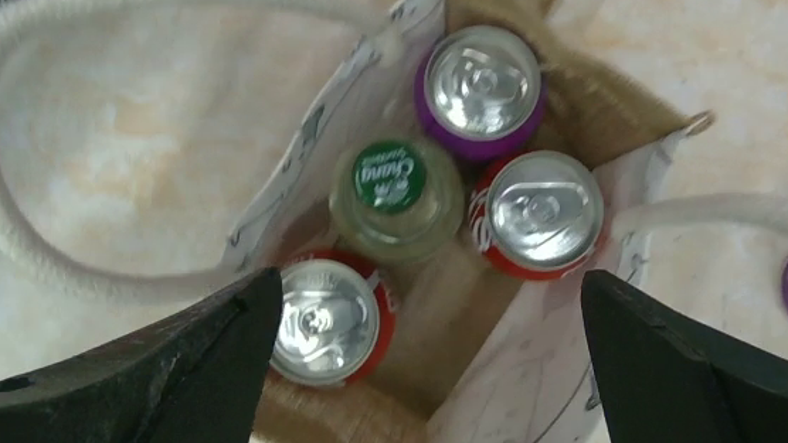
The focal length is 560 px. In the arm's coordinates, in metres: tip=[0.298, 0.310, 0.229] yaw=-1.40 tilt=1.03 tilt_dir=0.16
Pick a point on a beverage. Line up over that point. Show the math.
Beverage: at (479, 88)
Spot straight below the gripper: (425, 280)
Offset right in the picture ≈ 0.022 m
Offset up in the picture ≈ 0.088 m
Picture right, in the arm's axes = (cos(yaw), sin(yaw)) = (cos(-1.40), sin(-1.40)) = (0.170, -0.985)
Picture up, in the arm's axes = (-sin(yaw), cos(yaw)) = (0.985, 0.170)
Move = offset right × picture right + offset up × picture up = 0.022 × (0.170, -0.985) + 0.088 × (0.985, 0.170) = (0.090, -0.007) m
New position = tip + move = (0.298, 0.310) + (0.090, -0.007) = (0.388, 0.303) m
Distance to move = √(0.090² + (-0.007)²) = 0.090 m
Lined up to begin with (within 0.02 m)? 0.090 ≥ 0.02, so no
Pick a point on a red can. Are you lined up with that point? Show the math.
Red can: at (338, 324)
Spot straight below the gripper: (425, 280)
Offset right in the picture ≈ -0.039 m
Offset up in the picture ≈ -0.020 m
Picture right, in the arm's axes = (cos(yaw), sin(yaw)) = (cos(-1.40), sin(-1.40)) = (0.170, -0.985)
Picture up, in the arm's axes = (-sin(yaw), cos(yaw)) = (0.985, 0.170)
Move = offset right × picture right + offset up × picture up = -0.039 × (0.170, -0.985) + (-0.020) × (0.985, 0.170) = (-0.026, 0.035) m
New position = tip + move = (0.298, 0.310) + (-0.026, 0.035) = (0.272, 0.345) m
Distance to move = √((-0.026)² + 0.035²) = 0.044 m
Lined up (within 0.02 m)? 0.044 ≥ 0.02, so no
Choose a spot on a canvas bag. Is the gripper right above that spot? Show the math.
Canvas bag: at (479, 405)
Spot straight below the gripper: (425, 280)
Offset right in the picture ≈ 0.029 m
Offset up in the picture ≈ -0.066 m
Picture right, in the arm's axes = (cos(yaw), sin(yaw)) = (cos(-1.40), sin(-1.40)) = (0.170, -0.985)
Picture up, in the arm's axes = (-sin(yaw), cos(yaw)) = (0.985, 0.170)
Move = offset right × picture right + offset up × picture up = 0.029 × (0.170, -0.985) + (-0.066) × (0.985, 0.170) = (-0.060, -0.040) m
New position = tip + move = (0.298, 0.310) + (-0.060, -0.040) = (0.238, 0.270) m
Distance to move = √((-0.060)² + (-0.040)²) = 0.072 m
Lined up (within 0.02 m)? 0.072 ≥ 0.02, so no
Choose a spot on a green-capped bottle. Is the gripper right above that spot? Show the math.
Green-capped bottle: at (397, 197)
Spot straight below the gripper: (425, 280)
Offset right in the picture ≈ -0.011 m
Offset up in the picture ≈ 0.028 m
Picture right, in the arm's axes = (cos(yaw), sin(yaw)) = (cos(-1.40), sin(-1.40)) = (0.170, -0.985)
Picture up, in the arm's axes = (-sin(yaw), cos(yaw)) = (0.985, 0.170)
Move = offset right × picture right + offset up × picture up = -0.011 × (0.170, -0.985) + 0.028 × (0.985, 0.170) = (0.026, 0.016) m
New position = tip + move = (0.298, 0.310) + (0.026, 0.016) = (0.324, 0.326) m
Distance to move = √(0.026² + 0.016²) = 0.031 m
Lined up (within 0.02 m)? 0.031 ≥ 0.02, so no
